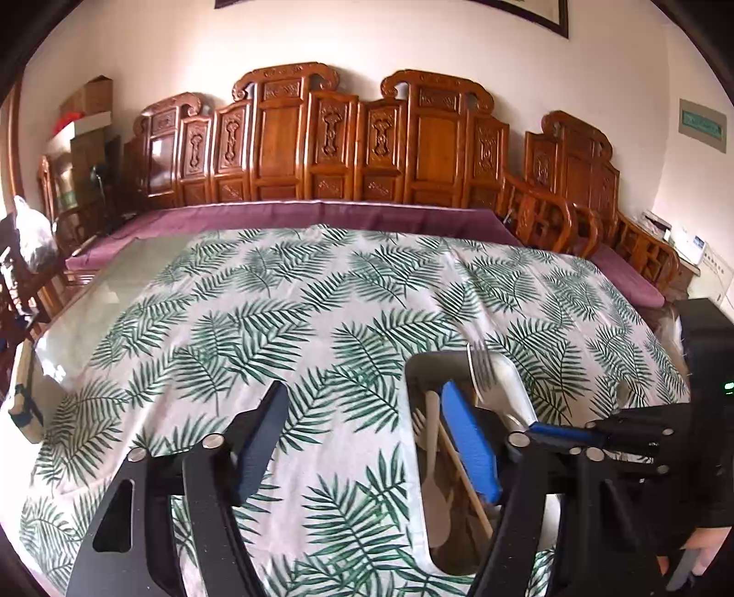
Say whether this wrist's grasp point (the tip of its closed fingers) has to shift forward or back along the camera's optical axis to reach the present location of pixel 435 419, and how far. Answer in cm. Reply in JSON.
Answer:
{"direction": "forward", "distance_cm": 11.9}

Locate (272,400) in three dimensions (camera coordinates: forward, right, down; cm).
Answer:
(10.3, -3.7, 3.4)

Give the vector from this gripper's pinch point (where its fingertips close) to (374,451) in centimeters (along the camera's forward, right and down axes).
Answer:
(11.2, 0.8, 9.5)

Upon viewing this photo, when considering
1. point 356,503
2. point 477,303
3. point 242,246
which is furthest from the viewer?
point 242,246

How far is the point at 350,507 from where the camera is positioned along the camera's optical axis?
19.8 cm

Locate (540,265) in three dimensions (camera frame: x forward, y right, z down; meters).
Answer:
(0.566, 0.407, -0.111)

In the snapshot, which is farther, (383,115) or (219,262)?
(383,115)

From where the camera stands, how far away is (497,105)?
37.74 inches

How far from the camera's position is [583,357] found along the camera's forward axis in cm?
34.1

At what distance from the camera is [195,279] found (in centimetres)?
44.7

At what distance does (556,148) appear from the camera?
3.259 feet

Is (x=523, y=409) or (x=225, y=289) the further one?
(x=225, y=289)

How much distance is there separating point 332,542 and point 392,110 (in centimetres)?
135.0

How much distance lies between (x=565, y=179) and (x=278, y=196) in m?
1.421

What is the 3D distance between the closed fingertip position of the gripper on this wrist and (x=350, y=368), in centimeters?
19.2

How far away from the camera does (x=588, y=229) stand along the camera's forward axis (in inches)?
27.31

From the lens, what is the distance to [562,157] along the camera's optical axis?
3.285ft

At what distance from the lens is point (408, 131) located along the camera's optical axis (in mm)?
1030

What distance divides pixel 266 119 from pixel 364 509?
1395mm

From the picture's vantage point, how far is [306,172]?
3.652 ft

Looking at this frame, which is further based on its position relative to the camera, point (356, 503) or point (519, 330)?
point (519, 330)

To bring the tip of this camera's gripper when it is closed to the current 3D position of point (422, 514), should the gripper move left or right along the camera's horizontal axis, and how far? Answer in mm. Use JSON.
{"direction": "right", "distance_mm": 39}

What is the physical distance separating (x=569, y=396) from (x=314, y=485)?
12.76 inches

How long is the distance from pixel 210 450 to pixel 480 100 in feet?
4.671

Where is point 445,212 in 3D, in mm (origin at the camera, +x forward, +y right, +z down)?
(1082, 326, -411)

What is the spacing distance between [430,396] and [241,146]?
133.0cm

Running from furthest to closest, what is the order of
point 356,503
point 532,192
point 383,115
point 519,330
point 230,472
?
point 383,115
point 532,192
point 519,330
point 356,503
point 230,472
